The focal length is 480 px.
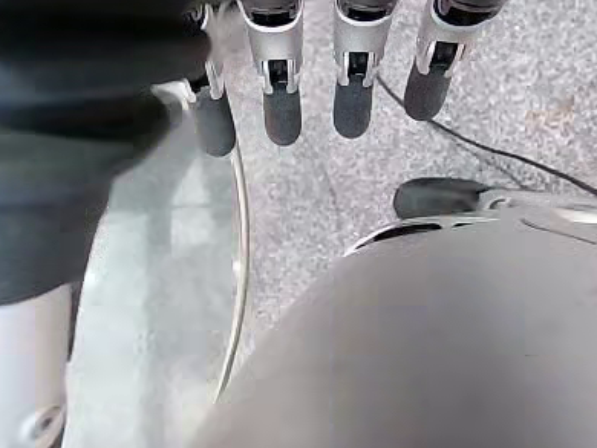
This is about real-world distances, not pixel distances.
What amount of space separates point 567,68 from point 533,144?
100 millimetres

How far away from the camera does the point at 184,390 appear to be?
784 millimetres

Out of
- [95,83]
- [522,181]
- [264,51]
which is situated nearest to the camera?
[95,83]

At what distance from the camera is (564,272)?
147mm

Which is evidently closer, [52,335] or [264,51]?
[52,335]

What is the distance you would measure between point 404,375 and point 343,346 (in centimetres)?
1.7

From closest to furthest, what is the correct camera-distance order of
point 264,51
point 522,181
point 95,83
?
point 95,83 → point 264,51 → point 522,181

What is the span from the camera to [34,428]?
68mm

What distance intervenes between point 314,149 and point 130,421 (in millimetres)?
553

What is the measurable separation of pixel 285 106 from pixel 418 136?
1.816 feet

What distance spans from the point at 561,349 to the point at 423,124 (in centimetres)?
59.7

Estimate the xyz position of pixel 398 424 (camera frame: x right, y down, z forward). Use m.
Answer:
(0.020, 0.041, 0.097)

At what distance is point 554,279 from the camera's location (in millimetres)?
142

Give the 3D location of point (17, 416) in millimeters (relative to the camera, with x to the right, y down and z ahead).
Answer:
(-38, 26, 65)

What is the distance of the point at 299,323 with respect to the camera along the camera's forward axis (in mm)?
134

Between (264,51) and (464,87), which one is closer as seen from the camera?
(264,51)

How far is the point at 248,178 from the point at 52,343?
684 millimetres

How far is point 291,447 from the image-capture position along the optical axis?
94mm

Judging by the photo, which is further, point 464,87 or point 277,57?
point 464,87

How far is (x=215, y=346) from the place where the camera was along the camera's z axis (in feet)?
2.513

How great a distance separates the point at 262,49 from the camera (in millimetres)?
135

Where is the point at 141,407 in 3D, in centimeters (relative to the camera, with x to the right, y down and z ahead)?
(-26.6, 31.2, 80.9)

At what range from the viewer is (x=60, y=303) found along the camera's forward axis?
0.209 ft
